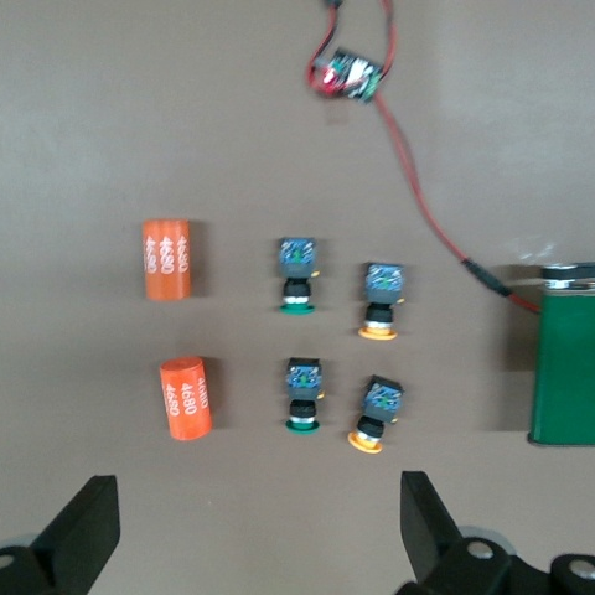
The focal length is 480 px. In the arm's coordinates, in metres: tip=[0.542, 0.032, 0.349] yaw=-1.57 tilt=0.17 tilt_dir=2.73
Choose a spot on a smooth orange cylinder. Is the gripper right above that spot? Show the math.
Smooth orange cylinder: pixel (166, 236)
Spot straight below the gripper: (304, 284)
Offset right in the image ~ -0.134 m
Offset up in the image ~ 0.053 m
Image right, in the arm's axes = (cos(yaw), sin(yaw)) = (cos(-1.57), sin(-1.57)) = (0.001, -1.000)
Image up, in the arm's axes = (-sin(yaw), cos(yaw)) = (1.000, 0.001)
Move = offset right * image right + offset up * image up = -0.134 * (0.001, -1.000) + 0.053 * (1.000, 0.001) = (0.053, 0.134) m
Goal = tip + move = (0.542, 0.032) + (0.053, 0.134) = (0.595, 0.166) m
Distance to move = sqrt(0.053**2 + 0.134**2) = 0.144 m
Lined up (within 0.02 m)? 0.144 >= 0.02, so no
